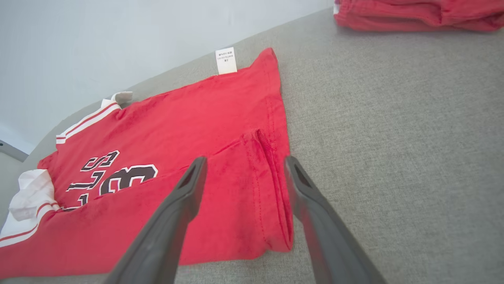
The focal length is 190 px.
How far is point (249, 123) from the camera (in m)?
0.19
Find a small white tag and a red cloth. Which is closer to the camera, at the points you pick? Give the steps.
Small white tag: pixel (225, 54), depth ≈ 24.9 cm
Red cloth: pixel (364, 15), depth ≈ 20.0 cm
Compare the depths: 20.0 < 24.9
Closer: red cloth
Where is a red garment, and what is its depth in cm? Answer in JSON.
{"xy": [215, 119], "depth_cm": 21.7}
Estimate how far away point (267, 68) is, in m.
0.23
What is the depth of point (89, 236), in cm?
18.4
